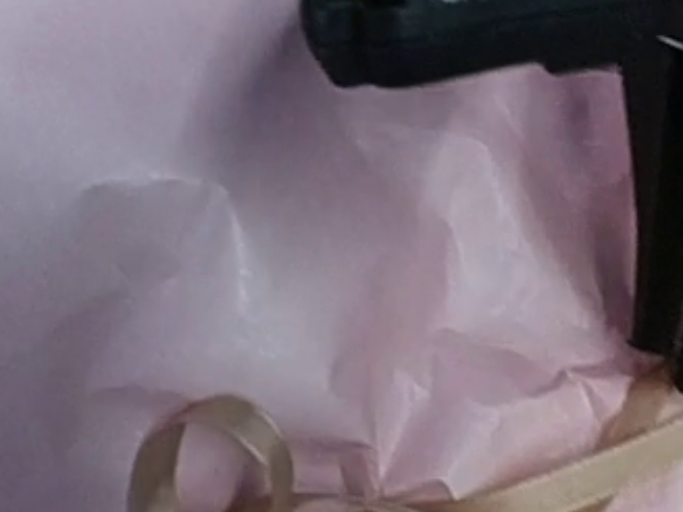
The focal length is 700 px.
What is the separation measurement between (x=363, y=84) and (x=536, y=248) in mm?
92

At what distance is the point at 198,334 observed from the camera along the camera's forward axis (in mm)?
137

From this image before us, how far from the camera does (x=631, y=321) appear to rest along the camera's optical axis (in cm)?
16.8

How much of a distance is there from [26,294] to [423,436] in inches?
3.57

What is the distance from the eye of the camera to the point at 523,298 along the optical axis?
6.62 inches

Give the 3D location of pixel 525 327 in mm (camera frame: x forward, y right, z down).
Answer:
(166, 45, 17)

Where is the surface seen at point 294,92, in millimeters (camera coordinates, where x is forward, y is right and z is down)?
(156, -11, -37)

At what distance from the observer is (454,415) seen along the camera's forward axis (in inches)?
6.15

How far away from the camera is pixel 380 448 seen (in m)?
0.152

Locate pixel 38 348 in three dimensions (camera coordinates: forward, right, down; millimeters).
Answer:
(131, -61, 18)

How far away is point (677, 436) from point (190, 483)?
0.112m

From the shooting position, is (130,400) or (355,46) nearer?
(355,46)

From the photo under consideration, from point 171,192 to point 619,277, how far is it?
0.113 metres

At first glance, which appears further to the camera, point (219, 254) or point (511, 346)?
point (511, 346)

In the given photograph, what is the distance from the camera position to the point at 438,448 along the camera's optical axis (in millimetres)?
153

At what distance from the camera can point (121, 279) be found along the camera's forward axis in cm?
13.4

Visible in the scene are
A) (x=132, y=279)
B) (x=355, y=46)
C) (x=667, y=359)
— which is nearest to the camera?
(x=355, y=46)

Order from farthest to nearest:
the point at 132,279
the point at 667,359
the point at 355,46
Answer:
the point at 667,359 → the point at 132,279 → the point at 355,46

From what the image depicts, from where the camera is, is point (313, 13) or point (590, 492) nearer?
point (313, 13)

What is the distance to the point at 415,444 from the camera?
154 millimetres

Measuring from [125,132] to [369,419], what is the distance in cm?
8.0

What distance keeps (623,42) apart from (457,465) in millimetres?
99

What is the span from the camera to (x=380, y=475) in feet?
0.496
